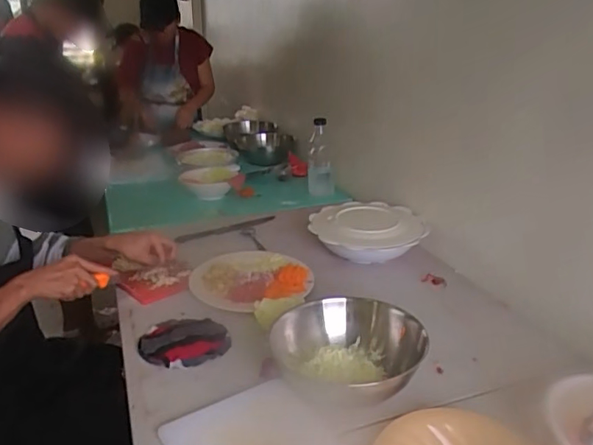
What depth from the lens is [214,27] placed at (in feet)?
8.564

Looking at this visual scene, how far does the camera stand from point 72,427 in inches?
40.48

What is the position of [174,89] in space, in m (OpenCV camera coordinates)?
(-0.517, -0.564, 2.186)

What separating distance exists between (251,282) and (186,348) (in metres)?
0.246

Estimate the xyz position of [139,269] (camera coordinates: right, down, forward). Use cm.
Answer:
(-33.2, 9.9, 108.9)

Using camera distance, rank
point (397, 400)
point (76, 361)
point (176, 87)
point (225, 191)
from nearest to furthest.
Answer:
point (397, 400) < point (76, 361) < point (225, 191) < point (176, 87)

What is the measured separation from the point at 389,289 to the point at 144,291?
20.46 inches

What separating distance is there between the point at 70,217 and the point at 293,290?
53.2cm

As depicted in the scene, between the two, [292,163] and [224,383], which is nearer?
[224,383]

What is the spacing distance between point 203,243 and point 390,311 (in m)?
0.608

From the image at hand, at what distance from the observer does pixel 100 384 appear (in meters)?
1.049

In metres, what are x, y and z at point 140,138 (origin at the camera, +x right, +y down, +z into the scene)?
(-0.667, -0.359, 2.197)

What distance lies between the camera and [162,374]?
2.735 ft

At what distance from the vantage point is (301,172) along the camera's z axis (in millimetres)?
1778

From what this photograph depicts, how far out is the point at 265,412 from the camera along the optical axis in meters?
0.728

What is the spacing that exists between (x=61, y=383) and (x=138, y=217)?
2.327ft

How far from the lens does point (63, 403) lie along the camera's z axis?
40.36 inches

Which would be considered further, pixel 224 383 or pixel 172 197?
pixel 172 197

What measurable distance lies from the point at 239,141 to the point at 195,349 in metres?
1.244

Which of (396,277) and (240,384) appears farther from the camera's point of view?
(396,277)

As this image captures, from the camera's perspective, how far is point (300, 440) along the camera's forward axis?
2.241ft

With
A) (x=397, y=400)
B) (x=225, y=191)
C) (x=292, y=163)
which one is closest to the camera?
(x=397, y=400)

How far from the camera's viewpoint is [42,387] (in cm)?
102.2
